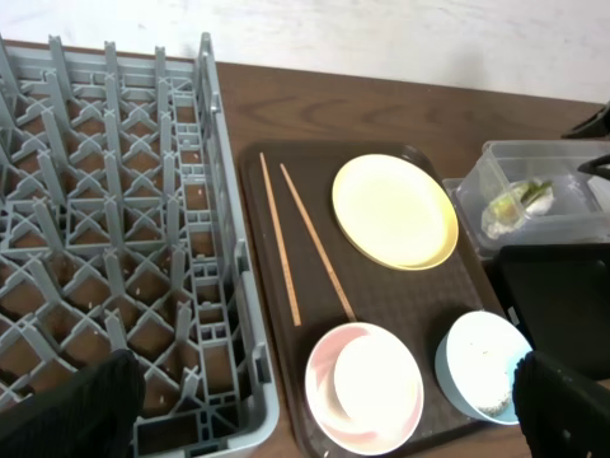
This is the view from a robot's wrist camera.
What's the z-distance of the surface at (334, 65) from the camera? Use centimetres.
69.7 cm
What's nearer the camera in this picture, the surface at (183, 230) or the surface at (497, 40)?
the surface at (183, 230)
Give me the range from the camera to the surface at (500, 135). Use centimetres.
75.8 cm
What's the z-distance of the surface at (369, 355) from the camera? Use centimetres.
38.7 cm
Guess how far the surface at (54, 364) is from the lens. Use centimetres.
36.1 cm
